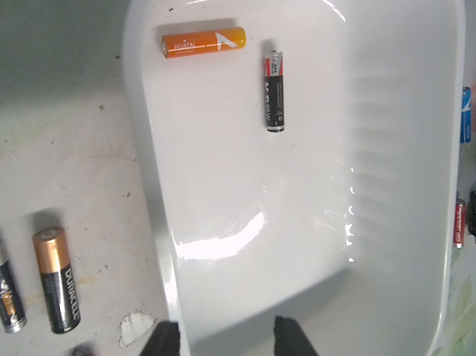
Is 8 centimeters more than the distance from the fingertips to the box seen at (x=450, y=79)? (yes/no)
No.

Is 6 centimeters more than the distance from the fingertips to the orange battery seen at (x=205, y=42)? (yes/no)
No.

Is 30 centimeters more than the distance from the fingertips to the black battery seen at (x=273, y=91)? (yes/no)
Yes.

